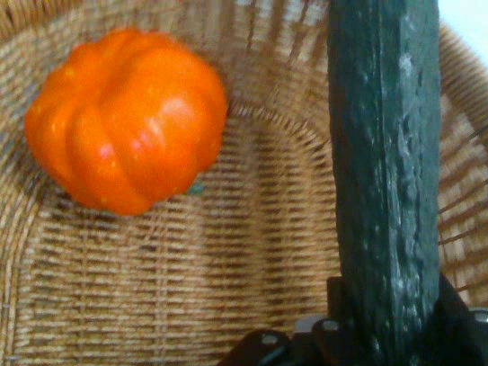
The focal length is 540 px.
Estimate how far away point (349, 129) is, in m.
0.148
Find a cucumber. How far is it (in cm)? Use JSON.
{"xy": [386, 180], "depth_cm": 14.4}
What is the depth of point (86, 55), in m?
0.234
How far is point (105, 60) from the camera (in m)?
0.229
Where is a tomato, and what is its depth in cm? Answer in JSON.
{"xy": [127, 120], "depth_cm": 20.8}
